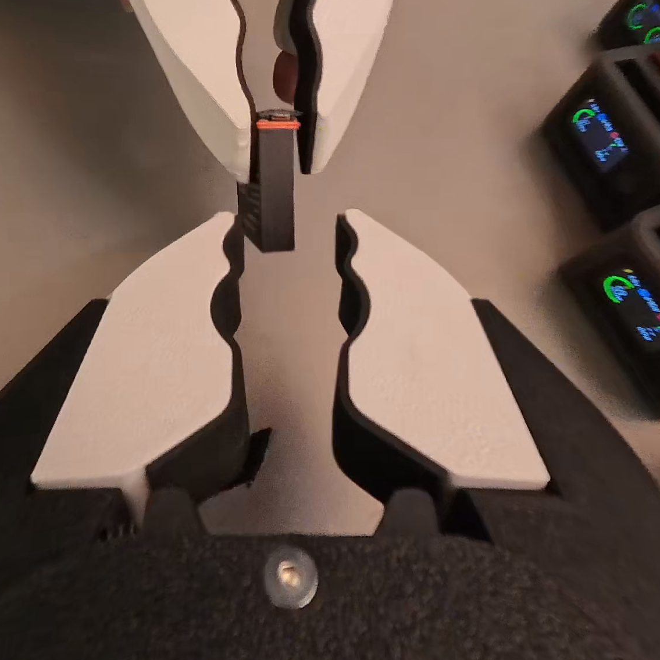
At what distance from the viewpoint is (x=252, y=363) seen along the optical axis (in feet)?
0.632

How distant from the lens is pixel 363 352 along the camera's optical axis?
8.4cm

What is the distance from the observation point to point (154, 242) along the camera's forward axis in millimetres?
198

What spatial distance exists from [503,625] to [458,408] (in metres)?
0.029

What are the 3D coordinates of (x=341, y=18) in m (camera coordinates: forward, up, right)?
(0.110, 0.081, 0.003)

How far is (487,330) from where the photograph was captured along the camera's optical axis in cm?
9.1

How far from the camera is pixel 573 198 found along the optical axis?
24.1 cm

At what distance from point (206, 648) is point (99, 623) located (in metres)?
0.011

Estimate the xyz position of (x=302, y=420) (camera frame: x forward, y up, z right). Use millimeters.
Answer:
(191, -33, -12)

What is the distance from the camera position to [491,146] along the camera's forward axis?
0.242 metres

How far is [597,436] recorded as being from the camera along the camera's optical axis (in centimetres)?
7.5

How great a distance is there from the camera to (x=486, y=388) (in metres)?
0.080

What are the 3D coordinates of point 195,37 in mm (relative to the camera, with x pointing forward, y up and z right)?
(103, 73, -33)

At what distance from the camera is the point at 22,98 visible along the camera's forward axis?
205mm
